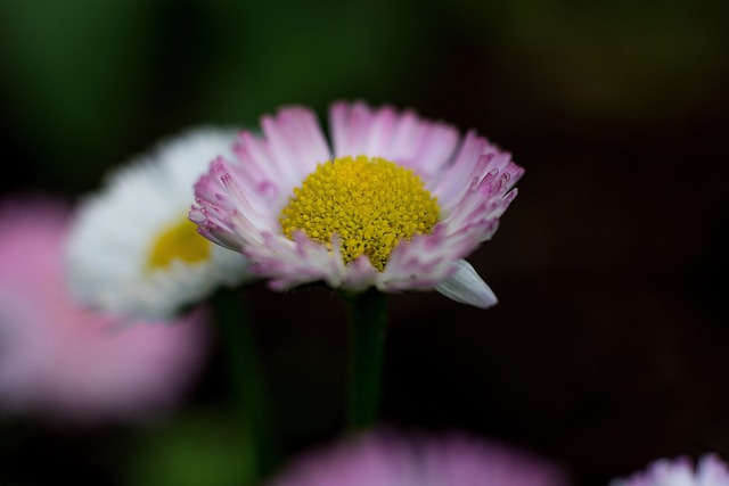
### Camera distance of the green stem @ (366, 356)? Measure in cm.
11.5 cm.

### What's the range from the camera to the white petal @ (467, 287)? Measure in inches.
4.2 in.

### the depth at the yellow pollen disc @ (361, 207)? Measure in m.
0.114 m.

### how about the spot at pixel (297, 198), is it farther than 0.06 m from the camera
Yes.

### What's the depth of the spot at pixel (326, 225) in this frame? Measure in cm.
11.4 cm.

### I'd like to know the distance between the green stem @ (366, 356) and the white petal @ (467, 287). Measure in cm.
1.2 cm.

